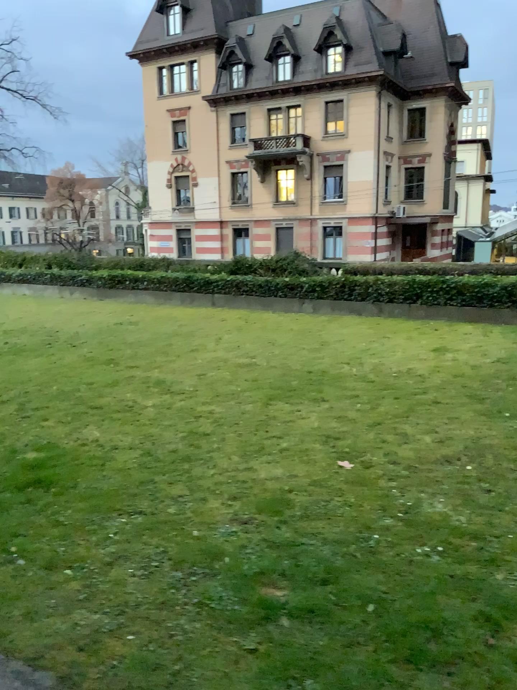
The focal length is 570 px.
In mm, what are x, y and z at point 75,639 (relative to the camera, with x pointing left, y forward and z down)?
(690, 2174, 1142)

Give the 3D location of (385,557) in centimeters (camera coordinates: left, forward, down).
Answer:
(-59, 266, 102)

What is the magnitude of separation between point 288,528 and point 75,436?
202cm

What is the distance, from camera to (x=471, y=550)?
8.87ft

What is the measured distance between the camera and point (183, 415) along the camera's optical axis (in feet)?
15.4

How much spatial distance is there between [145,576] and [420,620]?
118 centimetres

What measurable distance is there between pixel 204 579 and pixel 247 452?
1447 millimetres

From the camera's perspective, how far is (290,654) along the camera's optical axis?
2.07 m

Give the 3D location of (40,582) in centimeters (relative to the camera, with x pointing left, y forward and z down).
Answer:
(96, 254, 108)

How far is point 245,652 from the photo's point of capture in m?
2.09

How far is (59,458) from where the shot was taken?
3891mm

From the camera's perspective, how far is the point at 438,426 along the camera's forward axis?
4328 mm

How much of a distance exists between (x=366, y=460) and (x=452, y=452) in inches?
23.4

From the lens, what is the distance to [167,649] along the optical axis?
211cm

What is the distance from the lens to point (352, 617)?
225cm

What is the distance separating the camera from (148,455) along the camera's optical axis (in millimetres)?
3932
